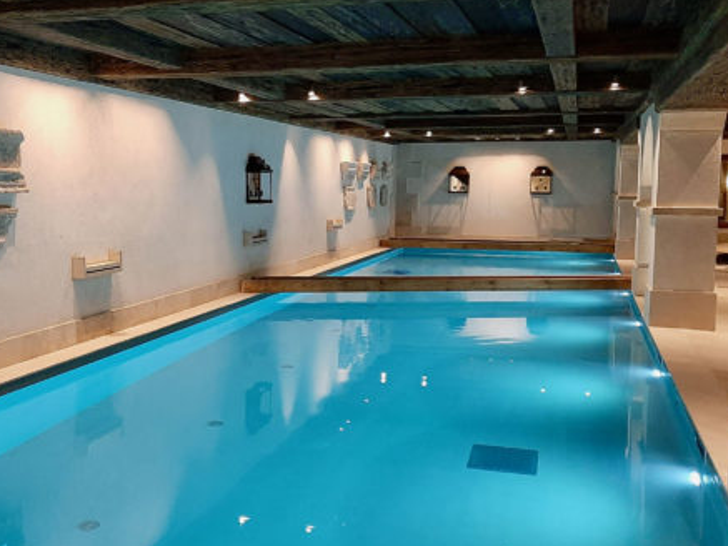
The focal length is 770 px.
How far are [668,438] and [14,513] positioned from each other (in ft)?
15.0

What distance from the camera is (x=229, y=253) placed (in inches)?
478

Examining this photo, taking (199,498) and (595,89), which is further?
(595,89)

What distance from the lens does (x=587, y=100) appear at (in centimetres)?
1162

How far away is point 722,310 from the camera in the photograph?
10.7 meters

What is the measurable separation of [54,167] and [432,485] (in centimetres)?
524

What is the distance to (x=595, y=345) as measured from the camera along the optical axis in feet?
30.2

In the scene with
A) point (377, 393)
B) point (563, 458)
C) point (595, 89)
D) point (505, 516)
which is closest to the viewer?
point (505, 516)

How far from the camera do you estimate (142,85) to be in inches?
357

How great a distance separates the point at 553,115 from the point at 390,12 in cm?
893

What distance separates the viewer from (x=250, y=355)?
27.5 feet

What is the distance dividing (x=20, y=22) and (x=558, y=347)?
654 centimetres

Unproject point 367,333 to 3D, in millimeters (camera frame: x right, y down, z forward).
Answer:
(30, 757, 9726)

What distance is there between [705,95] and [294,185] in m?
8.78

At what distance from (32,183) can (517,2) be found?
489cm

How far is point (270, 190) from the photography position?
1374 centimetres

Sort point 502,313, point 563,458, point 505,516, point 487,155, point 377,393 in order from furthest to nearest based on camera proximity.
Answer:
point 487,155 > point 502,313 > point 377,393 > point 563,458 > point 505,516

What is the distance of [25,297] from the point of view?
24.3 ft

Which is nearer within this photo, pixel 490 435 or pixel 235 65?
pixel 490 435

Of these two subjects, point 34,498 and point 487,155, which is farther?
point 487,155

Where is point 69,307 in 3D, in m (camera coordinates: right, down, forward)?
(-3.18, 0.37, 8.11)

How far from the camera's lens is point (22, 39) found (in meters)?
6.96

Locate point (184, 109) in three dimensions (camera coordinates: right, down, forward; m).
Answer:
(-2.49, -2.27, 10.51)
